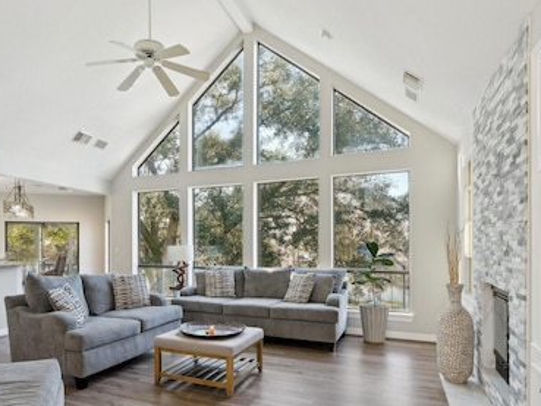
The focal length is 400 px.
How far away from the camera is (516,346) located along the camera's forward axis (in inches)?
103

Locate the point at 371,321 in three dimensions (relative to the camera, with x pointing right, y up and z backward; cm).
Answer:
(128, -157, -536)

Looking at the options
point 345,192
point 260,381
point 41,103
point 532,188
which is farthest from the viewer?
point 345,192

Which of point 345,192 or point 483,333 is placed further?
point 345,192

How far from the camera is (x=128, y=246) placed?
24.4ft

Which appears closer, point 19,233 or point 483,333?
point 483,333

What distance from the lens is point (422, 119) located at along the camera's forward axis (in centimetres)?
563

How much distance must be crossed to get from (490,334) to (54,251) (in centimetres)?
854

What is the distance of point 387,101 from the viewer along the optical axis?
5.99 m

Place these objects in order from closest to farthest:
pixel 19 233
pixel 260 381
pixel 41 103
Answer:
1. pixel 260 381
2. pixel 41 103
3. pixel 19 233

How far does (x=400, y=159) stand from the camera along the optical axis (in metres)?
5.95

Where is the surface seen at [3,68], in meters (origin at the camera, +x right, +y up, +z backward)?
(-3.05, 1.53, -4.35)

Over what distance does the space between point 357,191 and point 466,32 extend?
10.6 ft

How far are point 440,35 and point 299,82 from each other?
11.4 ft

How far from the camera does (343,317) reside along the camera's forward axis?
17.2 ft

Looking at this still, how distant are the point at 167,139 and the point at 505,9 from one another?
5.81m

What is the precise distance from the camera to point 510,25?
110 inches

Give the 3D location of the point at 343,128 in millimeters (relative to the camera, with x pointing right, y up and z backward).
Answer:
(1040, 1083, -6346)

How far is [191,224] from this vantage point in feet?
23.3

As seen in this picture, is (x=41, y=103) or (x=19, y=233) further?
(x=19, y=233)

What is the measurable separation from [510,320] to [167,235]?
5678 millimetres

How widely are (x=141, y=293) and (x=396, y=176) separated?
388 cm

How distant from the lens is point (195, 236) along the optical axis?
7.09m
